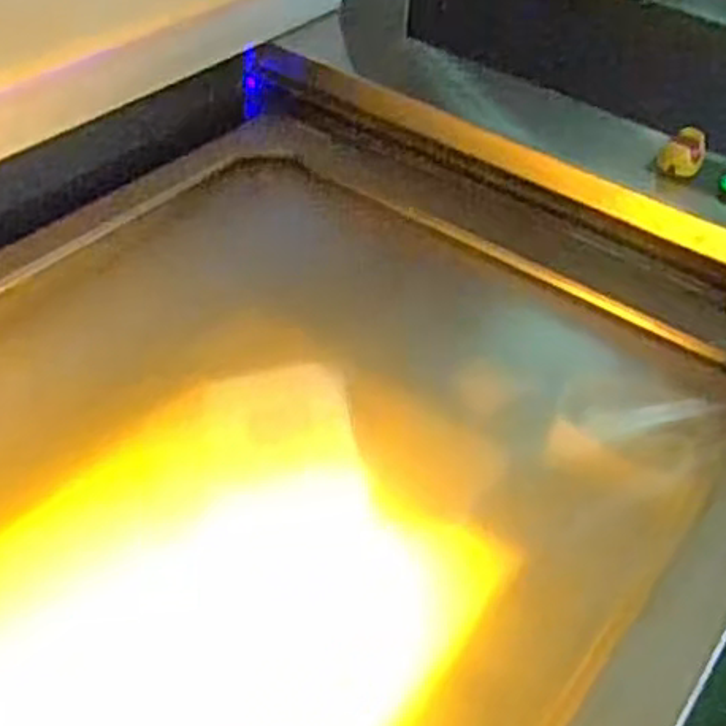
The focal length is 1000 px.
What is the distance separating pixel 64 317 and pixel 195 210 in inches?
8.43

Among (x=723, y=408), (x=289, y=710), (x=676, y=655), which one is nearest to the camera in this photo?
(x=676, y=655)

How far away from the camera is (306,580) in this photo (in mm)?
1055

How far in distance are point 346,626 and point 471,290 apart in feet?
1.555

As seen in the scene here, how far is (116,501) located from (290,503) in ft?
0.614

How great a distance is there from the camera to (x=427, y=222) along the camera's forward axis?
4.322 feet

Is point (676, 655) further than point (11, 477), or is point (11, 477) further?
point (11, 477)

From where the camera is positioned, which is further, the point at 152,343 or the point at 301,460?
the point at 152,343

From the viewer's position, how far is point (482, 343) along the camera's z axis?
4.282 feet

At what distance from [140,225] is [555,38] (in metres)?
0.980

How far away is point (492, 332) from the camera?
4.256ft

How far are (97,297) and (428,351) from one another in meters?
0.429

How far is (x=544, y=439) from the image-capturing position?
1.274 meters

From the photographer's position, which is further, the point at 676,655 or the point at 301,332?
the point at 301,332

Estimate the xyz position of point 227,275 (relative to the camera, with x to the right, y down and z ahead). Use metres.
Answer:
(-0.178, -0.117, 1.333)

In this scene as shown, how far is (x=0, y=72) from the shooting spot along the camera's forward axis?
2.853ft

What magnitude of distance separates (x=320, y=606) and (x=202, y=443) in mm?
254

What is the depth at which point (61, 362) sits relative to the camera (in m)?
1.276

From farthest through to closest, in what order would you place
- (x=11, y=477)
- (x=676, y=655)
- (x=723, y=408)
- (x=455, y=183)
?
(x=455, y=183)
(x=11, y=477)
(x=723, y=408)
(x=676, y=655)

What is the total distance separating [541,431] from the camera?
1.276 metres

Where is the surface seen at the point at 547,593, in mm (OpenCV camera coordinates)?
(184, 228, 1004)

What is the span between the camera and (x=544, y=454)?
127.3cm

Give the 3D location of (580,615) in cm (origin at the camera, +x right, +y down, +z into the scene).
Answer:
(20.3, 23.5, 94.0)
